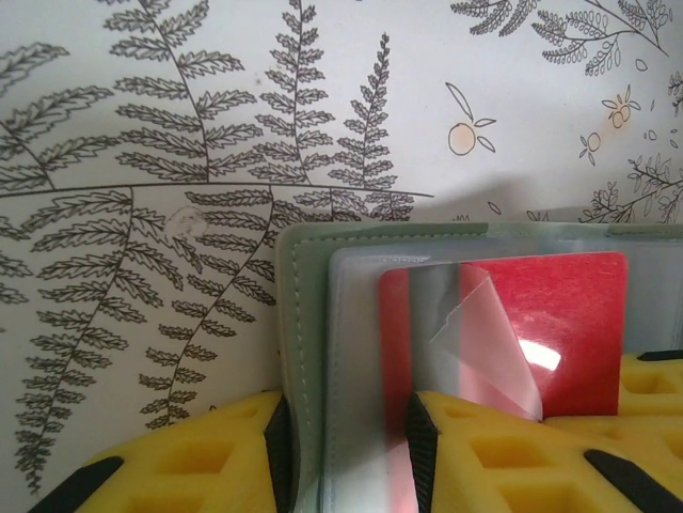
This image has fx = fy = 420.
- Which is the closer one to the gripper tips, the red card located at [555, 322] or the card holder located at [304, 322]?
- the card holder
